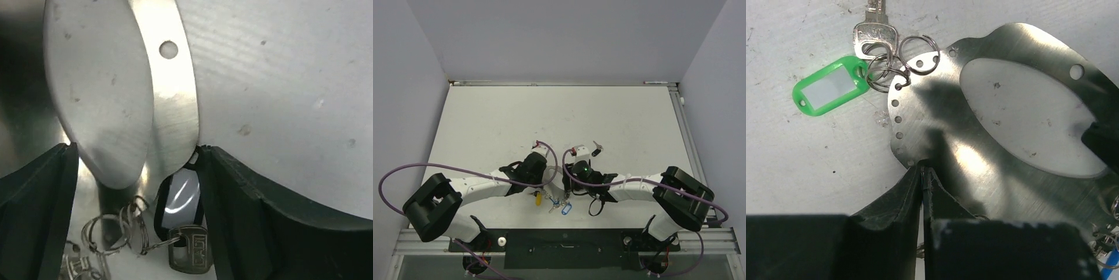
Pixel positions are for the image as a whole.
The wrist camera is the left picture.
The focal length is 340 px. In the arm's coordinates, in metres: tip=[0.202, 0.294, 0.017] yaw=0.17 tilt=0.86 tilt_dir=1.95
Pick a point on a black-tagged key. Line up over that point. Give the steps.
Black-tagged key: at (179, 198)
Where the gripper would land: (143, 147)
Offset right in the picture ≈ 0.017 m
Offset up in the picture ≈ -0.023 m
Picture right, in the arm's axes = (cos(yaw), sin(yaw)) = (cos(0.17), sin(0.17)) = (0.986, 0.169)
Picture up, in the arm's axes = (-sin(yaw), cos(yaw)) = (-0.169, 0.986)
Move = offset right * picture right + offset up * picture up = 0.017 * (0.986, 0.169) + (-0.023) * (-0.169, 0.986) = (0.021, -0.020) m
New position = tip + move = (0.202, 0.294) + (0.021, -0.020) = (0.223, 0.274) m
Distance to move = sqrt(0.021^2 + (-0.020)^2) = 0.029 m
Lined up before the move (within 0.02 m)? 0.029 >= 0.02, so no
